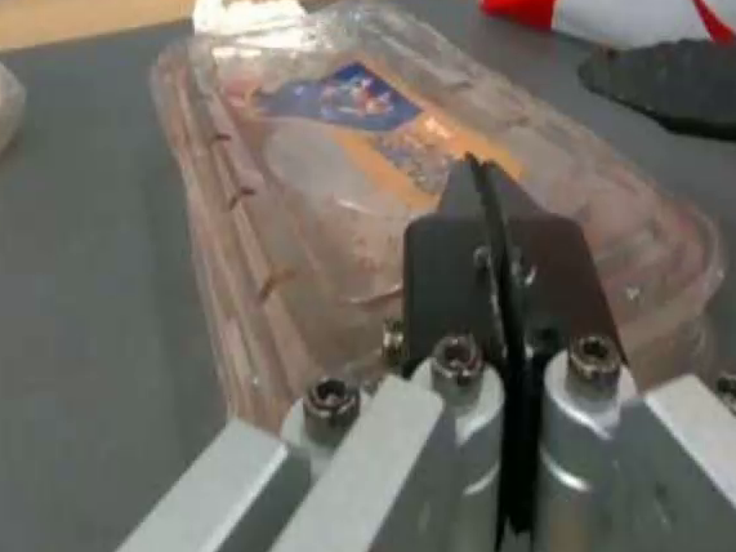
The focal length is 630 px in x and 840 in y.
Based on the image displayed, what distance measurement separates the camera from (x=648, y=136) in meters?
0.258

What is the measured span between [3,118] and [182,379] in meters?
0.155

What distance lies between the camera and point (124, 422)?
0.161 m

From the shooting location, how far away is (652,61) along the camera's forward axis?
7.43 inches

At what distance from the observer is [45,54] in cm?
36.6

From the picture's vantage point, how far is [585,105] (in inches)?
11.30

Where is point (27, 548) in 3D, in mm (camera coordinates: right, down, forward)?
(-69, 42, 138)

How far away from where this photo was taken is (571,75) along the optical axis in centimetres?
31.4

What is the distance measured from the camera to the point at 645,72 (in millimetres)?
189

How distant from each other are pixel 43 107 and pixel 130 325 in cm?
16.6

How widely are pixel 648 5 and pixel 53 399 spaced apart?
279 millimetres

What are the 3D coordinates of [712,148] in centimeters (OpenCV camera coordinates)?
(14.5, -4.0, 24.6)

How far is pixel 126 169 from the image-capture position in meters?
0.259

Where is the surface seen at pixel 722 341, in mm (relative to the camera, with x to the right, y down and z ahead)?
(99, 14, 166)

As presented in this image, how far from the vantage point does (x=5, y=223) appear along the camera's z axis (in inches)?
9.13
